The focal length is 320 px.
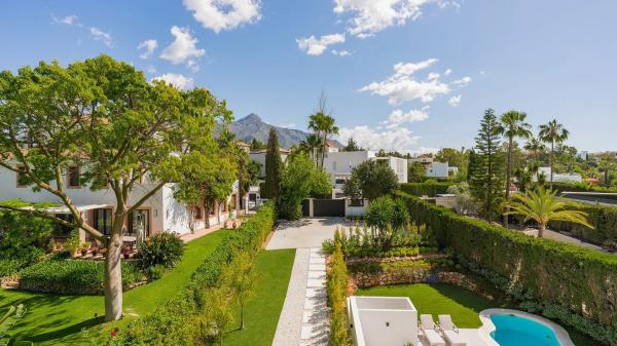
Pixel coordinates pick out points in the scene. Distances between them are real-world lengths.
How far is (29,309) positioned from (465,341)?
16538mm

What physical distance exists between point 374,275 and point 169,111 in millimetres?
11767

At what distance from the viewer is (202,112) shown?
12.0 meters

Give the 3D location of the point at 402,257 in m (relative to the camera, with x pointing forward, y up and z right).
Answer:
(17.56, -4.57, 5.10)

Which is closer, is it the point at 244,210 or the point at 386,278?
the point at 386,278

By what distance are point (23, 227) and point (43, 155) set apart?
2.87 metres

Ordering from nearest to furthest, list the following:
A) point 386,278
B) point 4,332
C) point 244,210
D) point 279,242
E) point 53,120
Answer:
point 4,332 → point 53,120 → point 386,278 → point 279,242 → point 244,210

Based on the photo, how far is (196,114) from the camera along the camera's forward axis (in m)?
11.7

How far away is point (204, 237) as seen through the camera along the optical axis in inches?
908

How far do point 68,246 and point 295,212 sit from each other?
691 inches

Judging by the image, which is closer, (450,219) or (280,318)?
(280,318)

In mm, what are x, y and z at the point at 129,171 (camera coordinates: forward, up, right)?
(10859, 34, -6017)

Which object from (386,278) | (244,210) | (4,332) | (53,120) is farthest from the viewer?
(244,210)

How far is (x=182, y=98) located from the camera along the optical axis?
1159 cm

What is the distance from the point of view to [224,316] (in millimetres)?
9328

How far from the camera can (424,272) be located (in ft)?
53.0

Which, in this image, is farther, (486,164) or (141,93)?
(486,164)

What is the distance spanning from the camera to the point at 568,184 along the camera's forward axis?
143 feet

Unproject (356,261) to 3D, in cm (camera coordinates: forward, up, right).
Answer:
(1723, -471, 254)

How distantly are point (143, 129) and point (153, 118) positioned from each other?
0.81 meters

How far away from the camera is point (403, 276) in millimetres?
16000

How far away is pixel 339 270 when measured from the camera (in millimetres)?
12539

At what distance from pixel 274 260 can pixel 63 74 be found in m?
13.0
